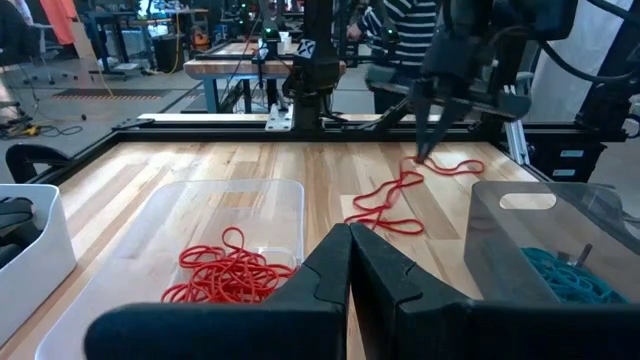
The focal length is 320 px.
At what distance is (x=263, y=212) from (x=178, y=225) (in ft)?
0.335

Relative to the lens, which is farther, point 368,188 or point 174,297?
point 368,188

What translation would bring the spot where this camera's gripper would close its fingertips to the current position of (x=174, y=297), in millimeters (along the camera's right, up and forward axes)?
(-140, -82, 174)

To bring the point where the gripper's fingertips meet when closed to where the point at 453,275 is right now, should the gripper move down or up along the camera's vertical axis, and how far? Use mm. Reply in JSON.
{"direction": "down", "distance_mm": 73}

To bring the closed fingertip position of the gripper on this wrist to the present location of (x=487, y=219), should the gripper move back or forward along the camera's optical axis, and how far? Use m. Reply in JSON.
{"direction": "forward", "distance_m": 0.171}

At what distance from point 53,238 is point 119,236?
84 millimetres

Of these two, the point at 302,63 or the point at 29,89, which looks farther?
the point at 29,89

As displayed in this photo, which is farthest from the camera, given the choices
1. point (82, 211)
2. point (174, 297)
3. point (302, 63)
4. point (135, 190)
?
point (302, 63)

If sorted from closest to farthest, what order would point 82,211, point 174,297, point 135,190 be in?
1. point 174,297
2. point 82,211
3. point 135,190

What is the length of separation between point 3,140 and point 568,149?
13.467ft

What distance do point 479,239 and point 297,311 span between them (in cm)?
30.7

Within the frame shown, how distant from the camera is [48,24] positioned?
14.417 ft

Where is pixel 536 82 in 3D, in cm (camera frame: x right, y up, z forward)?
(164.9, 77.1, 246.7)

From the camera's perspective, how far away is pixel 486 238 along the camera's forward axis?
0.282 m

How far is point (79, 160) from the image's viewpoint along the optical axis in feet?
1.681

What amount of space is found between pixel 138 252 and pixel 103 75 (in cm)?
553.5

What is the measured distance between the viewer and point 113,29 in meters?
4.570

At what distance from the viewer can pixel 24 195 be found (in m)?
0.306

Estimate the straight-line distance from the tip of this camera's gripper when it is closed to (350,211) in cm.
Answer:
31.4

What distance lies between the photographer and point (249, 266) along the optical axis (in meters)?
0.305

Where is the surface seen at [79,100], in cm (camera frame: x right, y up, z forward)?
(-299.7, 101.4, 395.3)

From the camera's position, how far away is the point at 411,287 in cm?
6.3

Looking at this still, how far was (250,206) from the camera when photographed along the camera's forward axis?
0.428 metres

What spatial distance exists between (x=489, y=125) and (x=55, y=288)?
69.8cm

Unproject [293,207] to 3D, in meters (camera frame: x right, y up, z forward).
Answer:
(-0.038, -0.033, 0.427)

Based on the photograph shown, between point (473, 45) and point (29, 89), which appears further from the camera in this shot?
point (29, 89)

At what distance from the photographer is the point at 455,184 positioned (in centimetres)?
48.9
